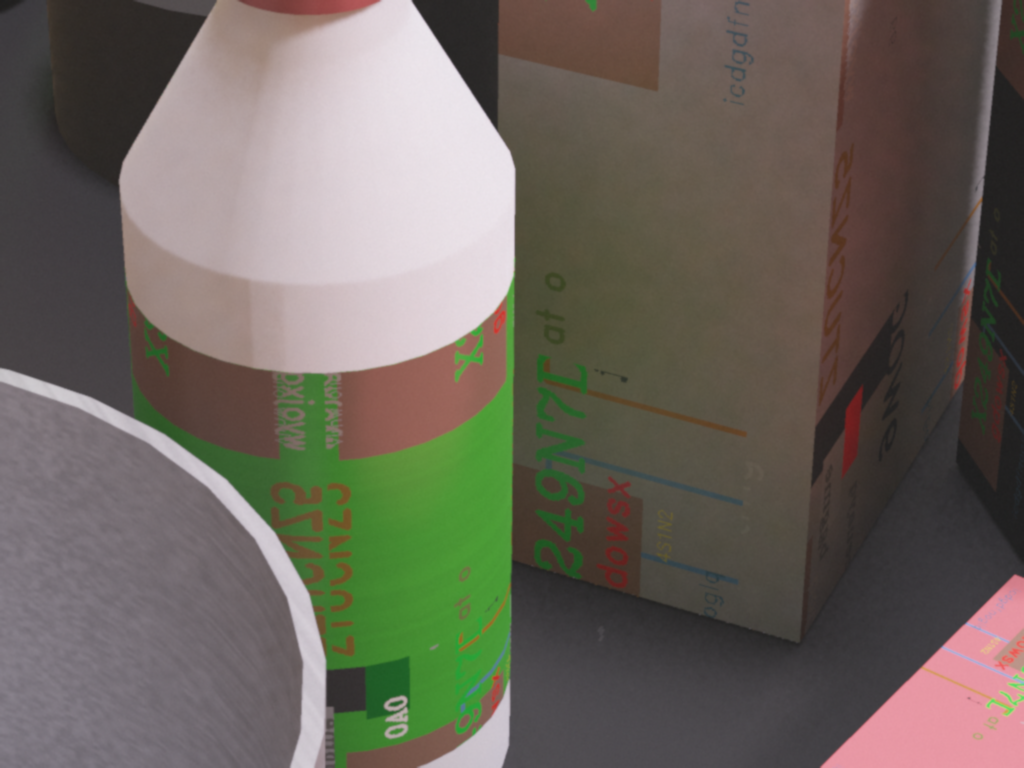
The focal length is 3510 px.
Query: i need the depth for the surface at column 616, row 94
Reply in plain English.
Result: 58.1 cm from the camera.
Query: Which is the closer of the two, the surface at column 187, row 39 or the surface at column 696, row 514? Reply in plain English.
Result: It looks like the surface at column 696, row 514 is nearer.
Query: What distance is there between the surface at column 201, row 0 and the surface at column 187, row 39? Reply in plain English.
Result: It comes to 0.9 cm.
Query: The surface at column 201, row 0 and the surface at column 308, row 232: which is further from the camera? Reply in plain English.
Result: The surface at column 201, row 0 is the more distant one.
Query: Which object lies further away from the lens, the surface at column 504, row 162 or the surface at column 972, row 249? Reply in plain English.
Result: That would be the surface at column 972, row 249.
